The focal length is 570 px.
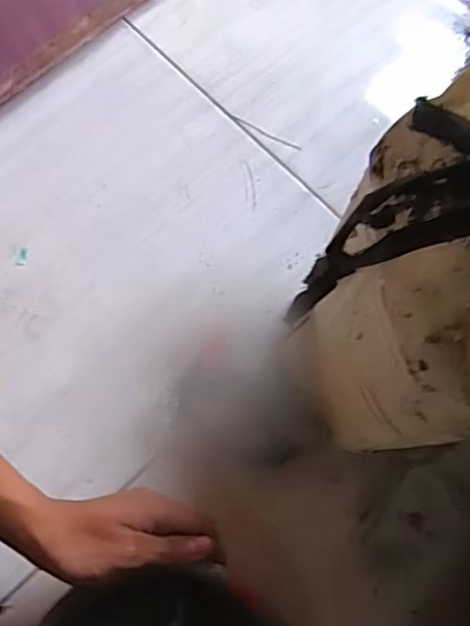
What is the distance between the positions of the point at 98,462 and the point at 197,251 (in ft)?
0.73

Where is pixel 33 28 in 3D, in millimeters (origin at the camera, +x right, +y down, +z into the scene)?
(-208, -294, 562)

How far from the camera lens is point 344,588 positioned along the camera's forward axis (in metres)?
0.49

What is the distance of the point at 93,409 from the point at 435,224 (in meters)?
0.34

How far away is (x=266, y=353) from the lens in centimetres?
53.5

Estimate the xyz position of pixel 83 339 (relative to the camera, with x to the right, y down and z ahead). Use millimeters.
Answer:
(-145, 24, 536)

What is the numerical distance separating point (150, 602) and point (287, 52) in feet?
1.86

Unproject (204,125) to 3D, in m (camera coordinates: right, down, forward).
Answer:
(-0.035, -0.204, 0.612)

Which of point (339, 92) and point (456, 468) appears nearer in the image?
point (456, 468)

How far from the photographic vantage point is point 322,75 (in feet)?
2.12

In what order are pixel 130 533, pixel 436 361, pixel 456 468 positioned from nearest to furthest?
pixel 436 361, pixel 130 533, pixel 456 468

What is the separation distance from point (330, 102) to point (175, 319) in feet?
0.98

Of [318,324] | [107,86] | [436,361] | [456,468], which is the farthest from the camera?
[107,86]

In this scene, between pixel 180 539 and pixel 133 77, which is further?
pixel 133 77

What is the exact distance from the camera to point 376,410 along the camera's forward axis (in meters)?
0.38

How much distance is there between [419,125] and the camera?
26.5 cm

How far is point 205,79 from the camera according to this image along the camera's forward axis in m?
0.63

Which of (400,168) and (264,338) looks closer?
(400,168)

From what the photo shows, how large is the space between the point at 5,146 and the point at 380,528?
51.7 centimetres

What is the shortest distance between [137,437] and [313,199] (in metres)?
0.29

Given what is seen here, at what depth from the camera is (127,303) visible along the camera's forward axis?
552mm

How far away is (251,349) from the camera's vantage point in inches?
21.16

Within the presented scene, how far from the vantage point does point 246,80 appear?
2.054 feet
